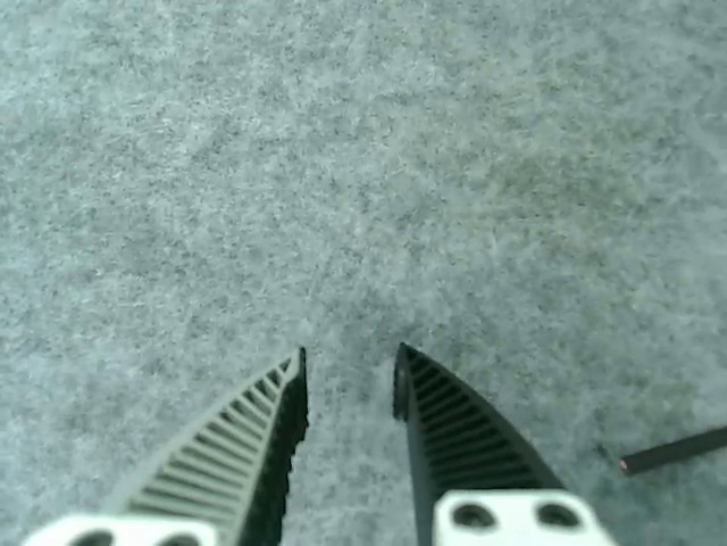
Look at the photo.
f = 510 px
Along the viewing direction, how far away is pixel [428, 31]? Answer: The distance between the lens and pixel [428, 31] is 18.2 cm.
how far is it pixel [91, 97] to pixel [440, 192] Answer: distance from pixel [91, 97] to pixel [440, 192] is roughly 12.3 cm
What distance separates pixel [481, 372] from the camera? Answer: The estimated depth of pixel [481, 372] from the camera is 16.3 cm.
